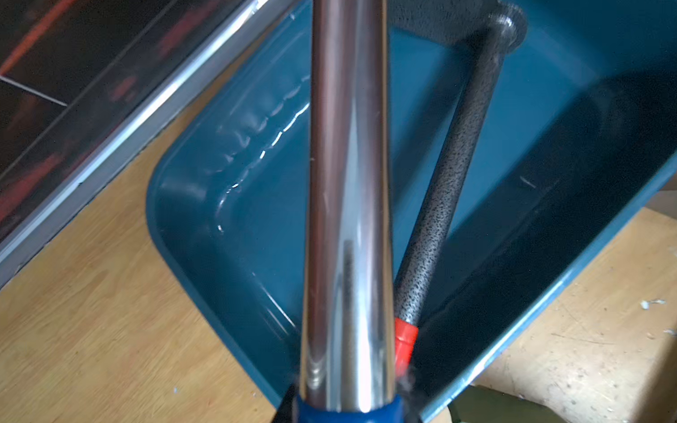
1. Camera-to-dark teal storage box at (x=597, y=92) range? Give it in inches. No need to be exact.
10
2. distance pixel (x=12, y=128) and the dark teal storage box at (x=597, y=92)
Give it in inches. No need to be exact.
19
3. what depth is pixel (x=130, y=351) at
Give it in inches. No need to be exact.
11
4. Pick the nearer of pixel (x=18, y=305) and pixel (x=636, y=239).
pixel (x=636, y=239)
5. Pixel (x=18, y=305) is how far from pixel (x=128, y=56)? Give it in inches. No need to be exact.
11
